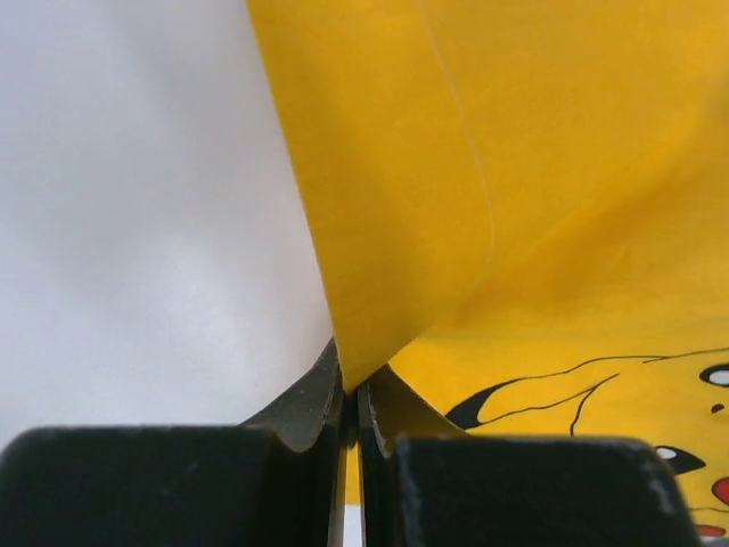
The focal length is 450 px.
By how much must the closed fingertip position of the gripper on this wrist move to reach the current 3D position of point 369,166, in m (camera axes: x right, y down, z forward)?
(0.006, -0.064, 0.030)

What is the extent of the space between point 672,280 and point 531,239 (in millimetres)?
61

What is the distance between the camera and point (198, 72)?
0.19m

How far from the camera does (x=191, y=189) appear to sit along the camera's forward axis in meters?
0.21

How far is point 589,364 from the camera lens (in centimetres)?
20.9

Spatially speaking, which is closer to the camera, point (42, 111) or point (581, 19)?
point (581, 19)

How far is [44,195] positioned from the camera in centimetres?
20.9

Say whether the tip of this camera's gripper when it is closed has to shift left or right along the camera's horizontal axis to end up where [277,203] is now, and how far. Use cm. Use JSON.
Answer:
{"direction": "left", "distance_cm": 3.6}

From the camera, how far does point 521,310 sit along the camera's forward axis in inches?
7.72

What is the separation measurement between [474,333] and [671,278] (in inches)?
3.31

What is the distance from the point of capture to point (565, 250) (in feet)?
0.62

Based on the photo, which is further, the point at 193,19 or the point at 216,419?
the point at 216,419

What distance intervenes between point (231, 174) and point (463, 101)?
0.10 meters

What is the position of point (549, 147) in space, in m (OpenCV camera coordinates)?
(0.073, -0.051, 0.175)

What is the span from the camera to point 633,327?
0.647 ft

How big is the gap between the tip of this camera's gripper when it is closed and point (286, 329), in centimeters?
8.9

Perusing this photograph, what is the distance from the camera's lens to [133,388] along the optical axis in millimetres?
248

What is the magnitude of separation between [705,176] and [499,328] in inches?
3.89

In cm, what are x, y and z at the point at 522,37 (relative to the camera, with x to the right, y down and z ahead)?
(5.9, -8.9, 16.4)

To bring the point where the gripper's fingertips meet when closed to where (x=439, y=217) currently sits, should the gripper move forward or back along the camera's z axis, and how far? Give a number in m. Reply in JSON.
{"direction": "forward", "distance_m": 0.035}

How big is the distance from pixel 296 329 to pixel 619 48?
18.3 cm

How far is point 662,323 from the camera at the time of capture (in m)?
0.20

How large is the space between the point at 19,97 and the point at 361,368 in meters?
0.20

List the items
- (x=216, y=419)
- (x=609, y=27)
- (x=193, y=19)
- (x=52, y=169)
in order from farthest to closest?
(x=216, y=419) → (x=52, y=169) → (x=193, y=19) → (x=609, y=27)

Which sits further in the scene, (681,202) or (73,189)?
(73,189)

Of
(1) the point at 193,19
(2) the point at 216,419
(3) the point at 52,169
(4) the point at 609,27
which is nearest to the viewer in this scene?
(4) the point at 609,27

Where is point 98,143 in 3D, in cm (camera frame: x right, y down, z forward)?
(-12.0, -6.1, 19.9)
